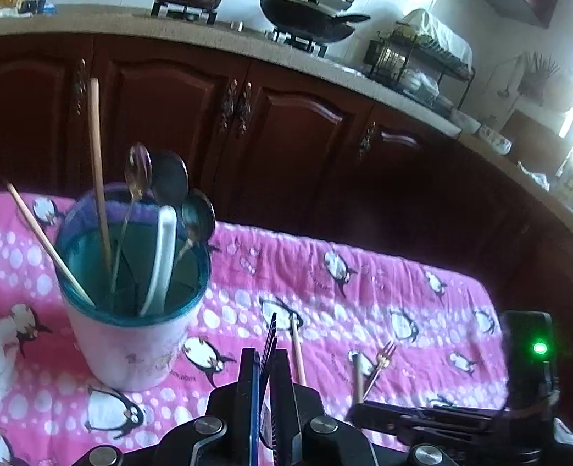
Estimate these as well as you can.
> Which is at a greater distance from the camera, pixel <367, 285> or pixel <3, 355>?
Pixel <367, 285>.
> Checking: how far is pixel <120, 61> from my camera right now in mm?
~687 mm.
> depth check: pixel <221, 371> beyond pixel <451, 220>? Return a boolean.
False
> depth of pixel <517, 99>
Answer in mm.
~1333 mm.
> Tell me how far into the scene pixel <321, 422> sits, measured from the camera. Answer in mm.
~75 mm.
